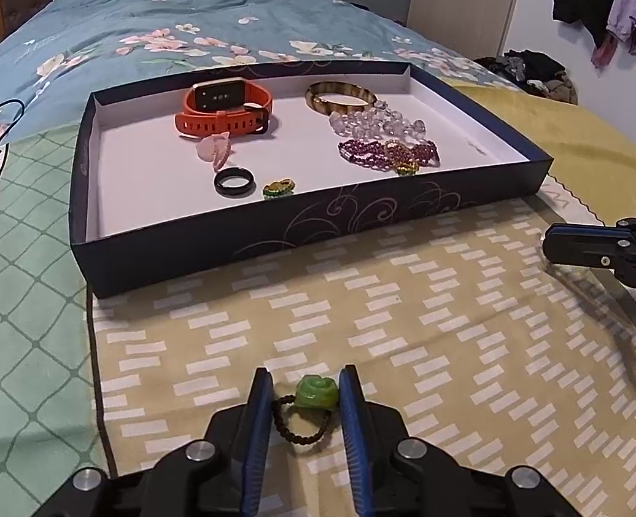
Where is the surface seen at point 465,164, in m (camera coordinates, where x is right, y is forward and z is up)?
(0.109, 0.259, 0.070)

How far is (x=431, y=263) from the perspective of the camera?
18.3 cm

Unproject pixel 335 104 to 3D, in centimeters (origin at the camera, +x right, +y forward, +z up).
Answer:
(1.4, 27.8, 12.1)

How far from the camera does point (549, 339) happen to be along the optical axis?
0.514 ft

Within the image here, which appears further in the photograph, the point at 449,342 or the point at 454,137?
the point at 454,137

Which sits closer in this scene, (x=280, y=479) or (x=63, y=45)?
(x=280, y=479)

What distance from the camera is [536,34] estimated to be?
143.3 centimetres

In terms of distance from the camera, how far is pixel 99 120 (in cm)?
24.4

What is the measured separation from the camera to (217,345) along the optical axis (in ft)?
0.45

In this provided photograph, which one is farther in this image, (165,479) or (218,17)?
(218,17)

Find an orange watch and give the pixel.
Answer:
(225,110)

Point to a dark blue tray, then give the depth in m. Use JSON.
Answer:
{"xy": [296, 222], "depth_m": 0.166}

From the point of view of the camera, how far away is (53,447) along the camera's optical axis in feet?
0.31

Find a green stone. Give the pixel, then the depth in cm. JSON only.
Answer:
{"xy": [314, 392], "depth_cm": 11.8}

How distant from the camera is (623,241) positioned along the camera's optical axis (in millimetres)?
143

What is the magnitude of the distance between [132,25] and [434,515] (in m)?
0.99

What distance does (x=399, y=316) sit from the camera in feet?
0.52

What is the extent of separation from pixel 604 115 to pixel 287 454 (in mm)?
1866

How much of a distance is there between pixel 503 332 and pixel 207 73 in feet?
0.90

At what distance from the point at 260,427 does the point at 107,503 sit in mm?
44

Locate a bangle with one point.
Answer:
[339,94]

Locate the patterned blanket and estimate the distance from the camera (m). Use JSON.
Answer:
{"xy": [423, 328], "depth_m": 0.155}
